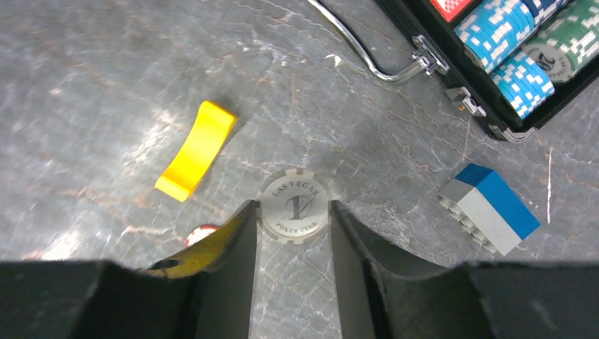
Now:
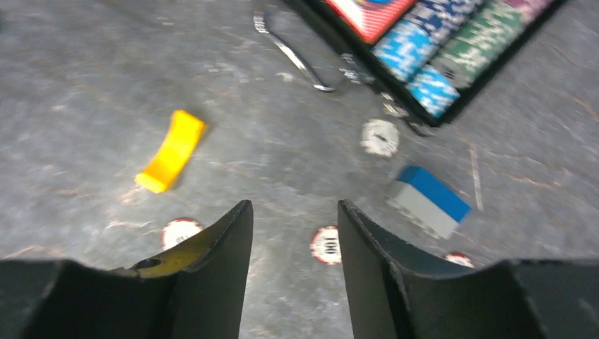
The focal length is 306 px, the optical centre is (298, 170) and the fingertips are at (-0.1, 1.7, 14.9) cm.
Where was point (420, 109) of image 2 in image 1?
[507, 111]
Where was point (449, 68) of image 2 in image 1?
[548, 57]
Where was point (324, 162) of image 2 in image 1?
[375, 164]
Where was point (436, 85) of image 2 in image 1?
[529, 79]
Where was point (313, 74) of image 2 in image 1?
[369, 57]
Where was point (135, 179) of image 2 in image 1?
[153, 182]
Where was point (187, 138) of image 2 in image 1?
[215, 134]
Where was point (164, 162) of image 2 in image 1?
[187, 163]
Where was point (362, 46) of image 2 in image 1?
[440, 26]
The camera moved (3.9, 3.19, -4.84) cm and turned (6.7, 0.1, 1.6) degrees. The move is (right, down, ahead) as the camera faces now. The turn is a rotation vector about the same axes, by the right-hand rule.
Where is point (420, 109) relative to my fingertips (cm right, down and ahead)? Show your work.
Same point in image 1: (507, 111)
Lens distortion: small
With the camera's turn undone = (507, 111) rotated by (-6.7, -0.1, -1.6) degrees = (502, 142)
Shift in x = 502 - 420 = 82 px
Pixels from centre = 502 - 298 = 204 px
Depth = (focal length * move right - pixels from centre * move ahead) / shift = (306 * 3.9 - 204 * (-4.84)) / 82 = (1193.4 - (-987.36)) / 82 = 2180.76 / 82 = 26.6 cm
Right of the camera = (x - centre x) * depth / focal length = (420 - 298) * 26.6 / 306 = 10.6 cm
Down from the camera = (y - centre y) * depth / focal length = (109 - 170) * 26.6 / 306 = -5.3 cm
Offset = (right, down, depth) - fingertips = (10.6, -5.3, 26.6) - (-0.1, 1.7, 14.9) = (10.7, -7.0, 11.7) cm
Between the fingers? no
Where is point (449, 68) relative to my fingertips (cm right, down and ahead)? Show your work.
Same point in image 1: (548, 57)
Lens distortion: small
With the camera's turn undone = (548, 57) rotated by (-6.7, -0.1, -1.6) degrees = (535, 90)
Shift in x = 535 - 449 = 86 px
Pixels from centre = 535 - 298 = 237 px
Depth = (focal length * move right - pixels from centre * move ahead) / shift = (306 * 3.9 - 237 * (-4.84)) / 86 = (1193.4 - (-1147.08)) / 86 = 2340.48 / 86 = 27.2 cm
Right of the camera ≈ 13.6 cm
Down from the camera ≈ -9.2 cm
Offset = (right, down, depth) - fingertips = (13.6, -9.2, 27.2) - (-0.1, 1.7, 14.9) = (13.7, -10.9, 12.3) cm
Between the fingers? no
